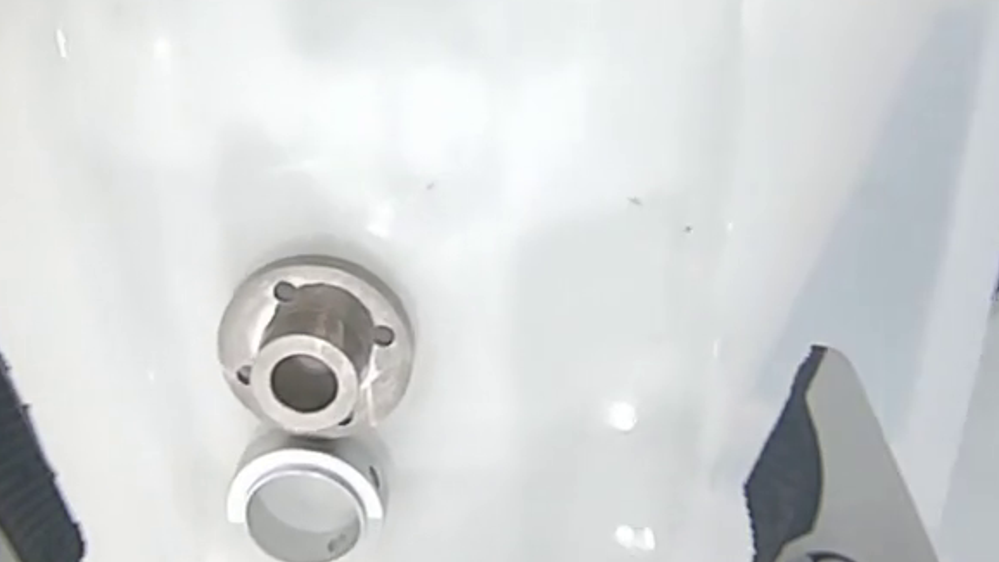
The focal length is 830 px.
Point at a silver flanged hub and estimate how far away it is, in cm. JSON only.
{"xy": [317, 346], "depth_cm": 21.5}
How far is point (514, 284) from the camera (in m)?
0.229
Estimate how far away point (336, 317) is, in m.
0.220
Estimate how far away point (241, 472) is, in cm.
24.8
